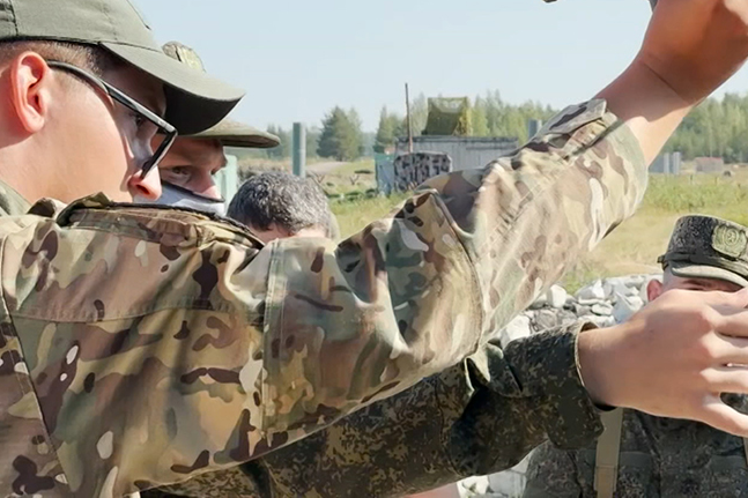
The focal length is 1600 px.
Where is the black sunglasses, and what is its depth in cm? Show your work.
Location: (131, 108)
Edges: (45, 60), (168, 148)
Span in the image = sqrt((168 - 45)^2 + (148 - 60)^2) = 151 px
Actual span: about 13.5 cm
Depth = focal length * actual span / span in the image = 1600 * 13.5 / 151 = 143.0 cm
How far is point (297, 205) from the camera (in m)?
2.493
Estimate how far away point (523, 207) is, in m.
1.238
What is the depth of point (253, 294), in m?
1.205
